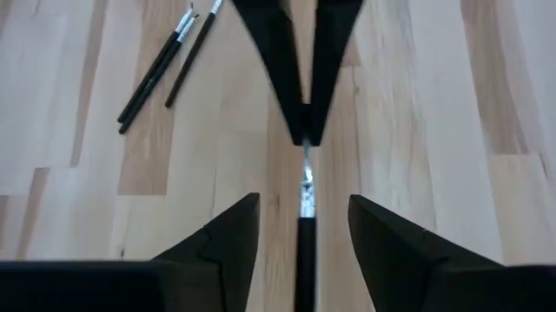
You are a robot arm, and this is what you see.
sideways move needed to align with the thin dark paintbrush at (175, 48)? It's 4.4 inches left.
Before approaching the silver ferrule at (188, 14), how far must I move horizontally and vertically to be lined up? Move 4.0 inches left and 3.6 inches up to align with the silver ferrule at (188, 14).
What is the up/down distance the TCP must travel in the tool frame to align with the thin dark paintbrush at (175, 48)? Jog 2.3 inches up.
